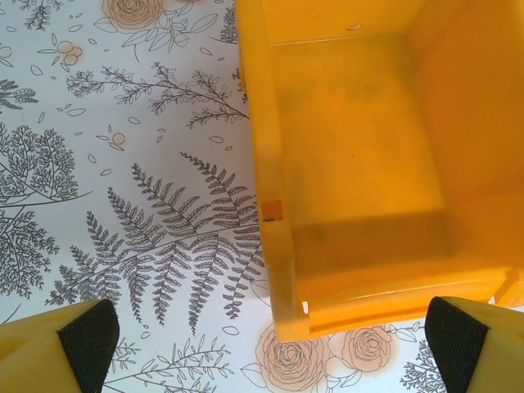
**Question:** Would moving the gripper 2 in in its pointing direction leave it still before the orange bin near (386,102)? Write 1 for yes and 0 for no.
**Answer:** 1

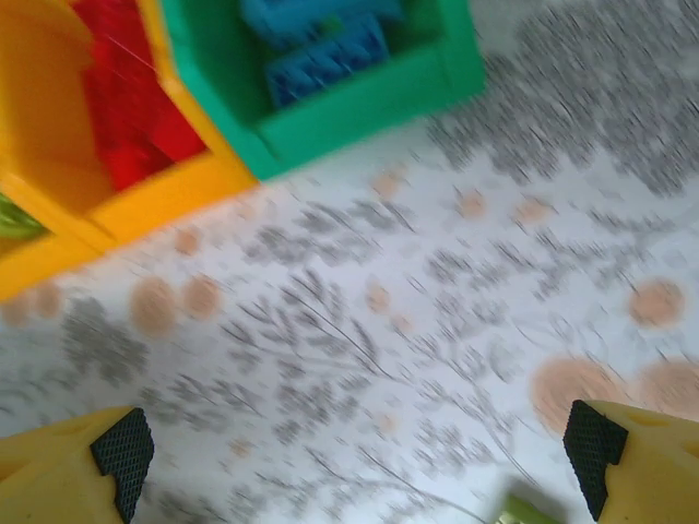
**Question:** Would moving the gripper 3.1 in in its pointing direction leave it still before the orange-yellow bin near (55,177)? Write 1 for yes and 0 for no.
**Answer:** 1

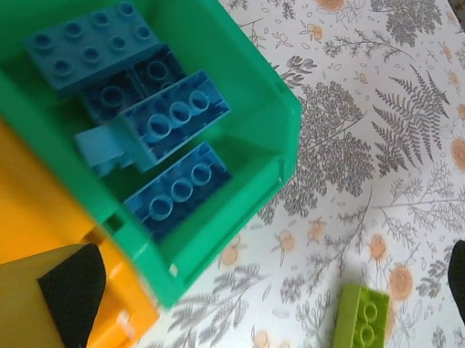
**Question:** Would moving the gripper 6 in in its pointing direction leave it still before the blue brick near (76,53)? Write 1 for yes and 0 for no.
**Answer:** 0

